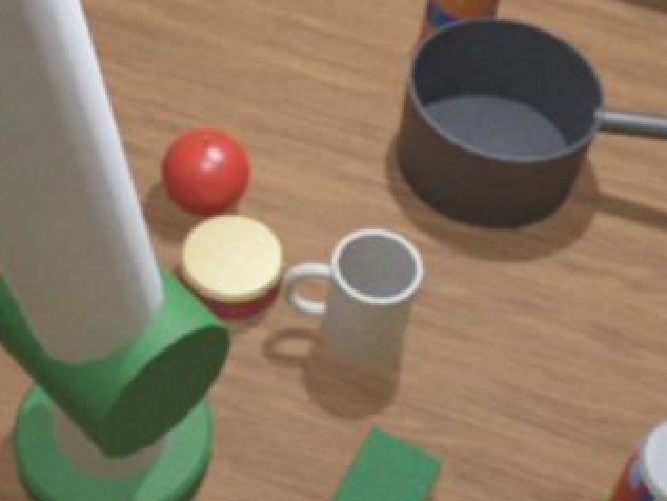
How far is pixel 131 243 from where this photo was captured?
27.02 inches

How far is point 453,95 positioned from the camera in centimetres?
118.7

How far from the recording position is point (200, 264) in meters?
1.003

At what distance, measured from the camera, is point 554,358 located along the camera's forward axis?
1026 mm

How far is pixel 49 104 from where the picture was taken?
54.8 centimetres

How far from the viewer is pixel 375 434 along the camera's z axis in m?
0.926

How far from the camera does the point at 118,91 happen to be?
3.782 ft

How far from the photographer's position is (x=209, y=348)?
79.8 centimetres

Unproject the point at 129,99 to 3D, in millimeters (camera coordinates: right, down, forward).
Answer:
(-187, -138, 1148)

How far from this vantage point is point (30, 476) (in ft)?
2.892
